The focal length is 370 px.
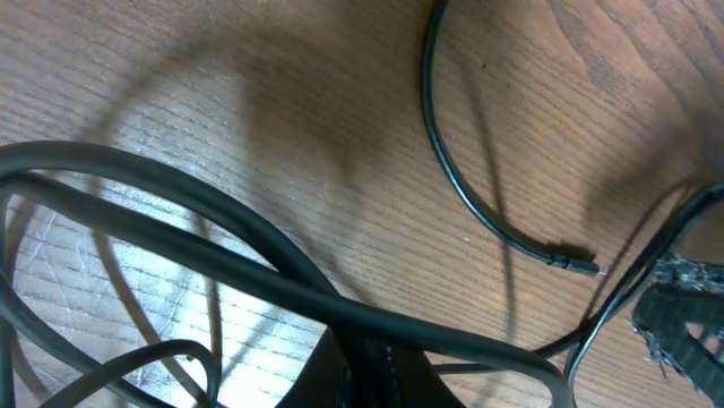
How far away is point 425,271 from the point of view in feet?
0.53

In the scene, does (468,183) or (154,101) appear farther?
(468,183)

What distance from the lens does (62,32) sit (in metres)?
0.11

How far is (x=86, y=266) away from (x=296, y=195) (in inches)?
3.02

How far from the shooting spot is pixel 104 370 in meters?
0.13

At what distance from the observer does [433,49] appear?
13.3cm

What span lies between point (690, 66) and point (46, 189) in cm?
24.0

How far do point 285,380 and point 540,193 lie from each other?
0.457 feet

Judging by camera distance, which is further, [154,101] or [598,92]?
[598,92]

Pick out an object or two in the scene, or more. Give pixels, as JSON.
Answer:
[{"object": "black cable", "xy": [224, 263]}]

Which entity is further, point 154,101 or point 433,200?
point 433,200

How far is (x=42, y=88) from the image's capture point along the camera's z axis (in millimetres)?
110

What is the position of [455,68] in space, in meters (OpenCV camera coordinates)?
(0.034, -0.051, 0.138)

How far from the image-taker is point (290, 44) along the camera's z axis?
4.83 inches

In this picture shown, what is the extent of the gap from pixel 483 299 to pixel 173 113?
0.15m

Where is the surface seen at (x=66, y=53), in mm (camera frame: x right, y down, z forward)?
(-89, -45, 109)

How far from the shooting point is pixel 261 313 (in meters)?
0.15

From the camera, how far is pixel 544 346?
191 mm
